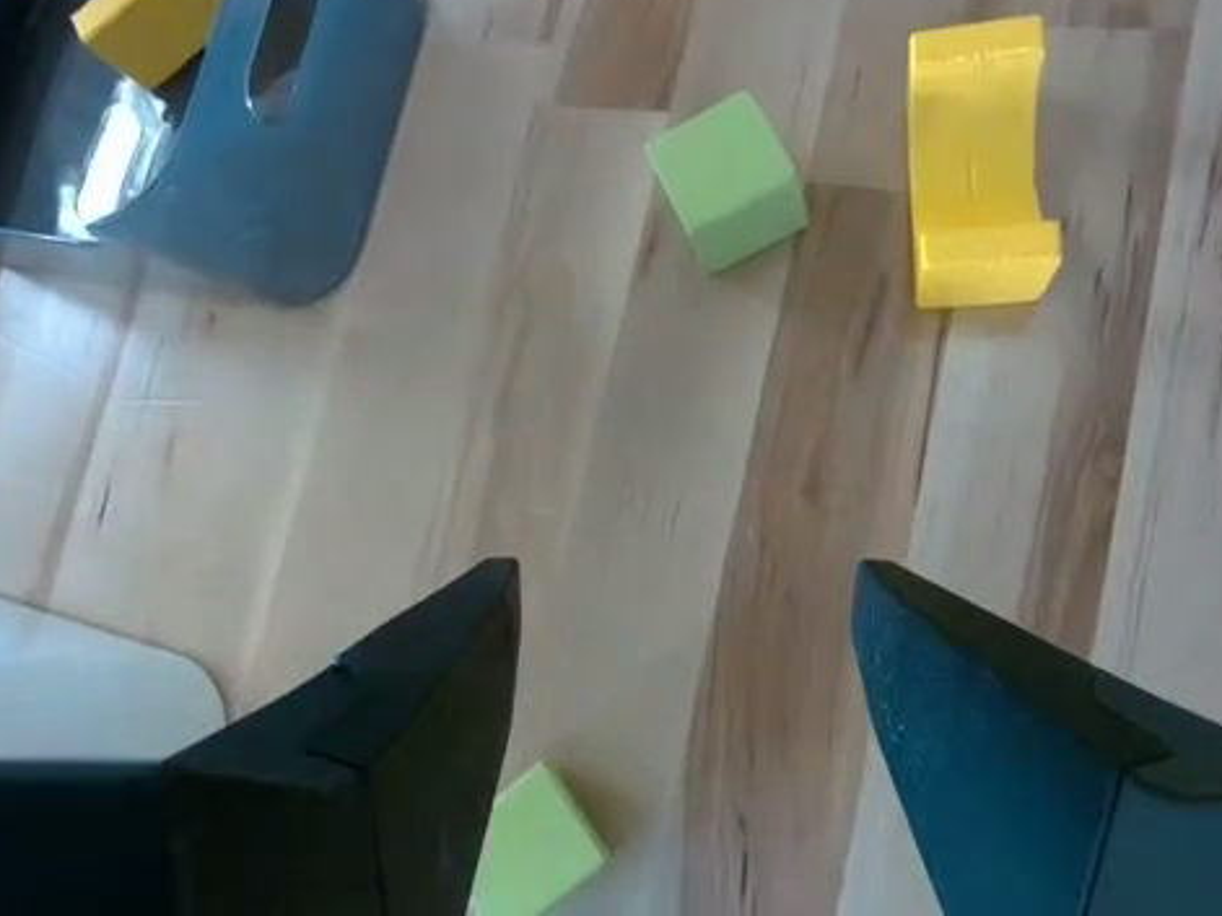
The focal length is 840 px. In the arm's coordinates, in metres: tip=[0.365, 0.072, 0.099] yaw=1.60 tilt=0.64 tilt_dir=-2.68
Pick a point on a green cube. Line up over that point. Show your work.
Green cube: at (725, 167)
Where the gripper would land: (797, 623)
Offset right in the picture ≈ -0.009 m
Offset up in the picture ≈ 0.111 m
Picture right, in the arm's axes = (cos(yaw), sin(yaw)) = (cos(1.60), sin(1.60)) = (-0.029, 1.000)
Picture up, in the arm's axes = (-sin(yaw), cos(yaw)) = (-1.000, -0.029)
Move = offset right × picture right + offset up × picture up = -0.009 × (-0.029, 1.000) + 0.111 × (-1.000, -0.029) = (-0.111, -0.012) m
New position = tip + move = (0.365, 0.072) + (-0.111, -0.012) = (0.254, 0.060) m
Distance to move = √((-0.111)² + (-0.012)²) = 0.112 m
Lined up to begin with (within 0.02 m)? 0.112 ≥ 0.02, so no
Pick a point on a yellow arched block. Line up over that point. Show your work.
Yellow arched block: at (984, 232)
Where the gripper would land: (797, 623)
Offset right in the picture ≈ 0.050 m
Offset up in the picture ≈ 0.086 m
Picture right, in the arm's axes = (cos(yaw), sin(yaw)) = (cos(1.60), sin(1.60)) = (-0.029, 1.000)
Picture up, in the arm's axes = (-sin(yaw), cos(yaw)) = (-1.000, -0.029)
Move = offset right × picture right + offset up × picture up = 0.050 × (-0.029, 1.000) + 0.086 × (-1.000, -0.029) = (-0.087, 0.048) m
New position = tip + move = (0.365, 0.072) + (-0.087, 0.048) = (0.278, 0.120) m
Distance to move = √((-0.087)² + 0.048²) = 0.099 m
Lined up to begin with (within 0.02 m)? 0.099 ≥ 0.02, so no
